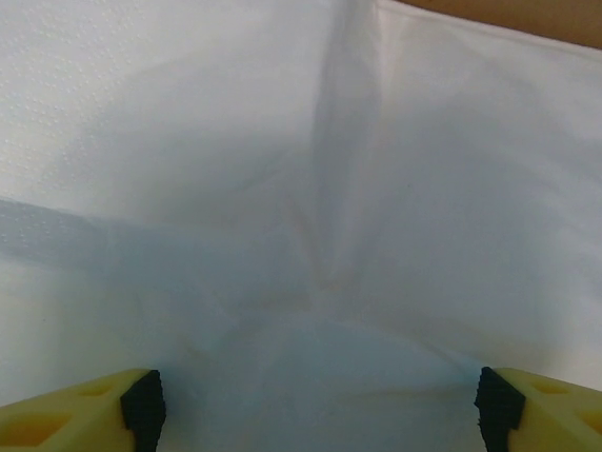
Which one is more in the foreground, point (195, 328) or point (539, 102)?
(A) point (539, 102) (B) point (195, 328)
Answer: (B)
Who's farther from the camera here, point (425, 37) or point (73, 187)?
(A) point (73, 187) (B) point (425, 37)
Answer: (B)
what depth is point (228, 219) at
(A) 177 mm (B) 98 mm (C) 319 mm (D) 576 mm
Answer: (B)
